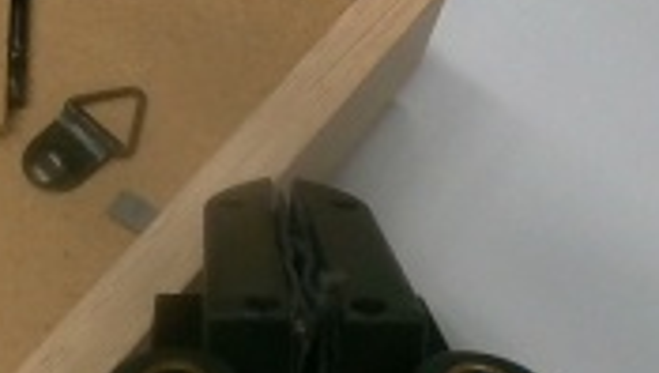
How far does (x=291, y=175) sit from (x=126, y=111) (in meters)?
0.023

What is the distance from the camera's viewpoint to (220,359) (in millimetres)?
66

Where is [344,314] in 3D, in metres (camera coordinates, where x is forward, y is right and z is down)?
(0.068, 0.001, 0.011)

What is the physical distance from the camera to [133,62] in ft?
0.347

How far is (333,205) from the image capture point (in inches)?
3.36

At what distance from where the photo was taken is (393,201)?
0.142 metres

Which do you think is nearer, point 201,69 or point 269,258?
point 269,258

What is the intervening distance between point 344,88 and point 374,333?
4.2cm

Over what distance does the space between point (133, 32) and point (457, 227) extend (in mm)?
64

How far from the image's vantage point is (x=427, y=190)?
14.4 cm

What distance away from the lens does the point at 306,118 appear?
0.101 metres

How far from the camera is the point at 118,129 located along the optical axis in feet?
0.330

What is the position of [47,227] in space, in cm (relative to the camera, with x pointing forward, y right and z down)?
(9.4, -3.4, 0.5)

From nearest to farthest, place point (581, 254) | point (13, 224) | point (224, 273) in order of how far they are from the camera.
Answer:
1. point (224, 273)
2. point (13, 224)
3. point (581, 254)

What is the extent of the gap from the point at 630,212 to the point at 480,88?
0.109 ft

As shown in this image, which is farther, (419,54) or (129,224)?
(419,54)

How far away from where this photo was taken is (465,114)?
152mm

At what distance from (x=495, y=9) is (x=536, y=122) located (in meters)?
0.026

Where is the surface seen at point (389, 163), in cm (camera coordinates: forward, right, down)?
(14.5, 1.0, -0.4)

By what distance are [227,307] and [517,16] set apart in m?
0.114

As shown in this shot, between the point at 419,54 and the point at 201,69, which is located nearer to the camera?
the point at 201,69

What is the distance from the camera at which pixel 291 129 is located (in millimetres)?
100

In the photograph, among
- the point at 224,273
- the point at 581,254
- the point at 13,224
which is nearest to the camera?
the point at 224,273
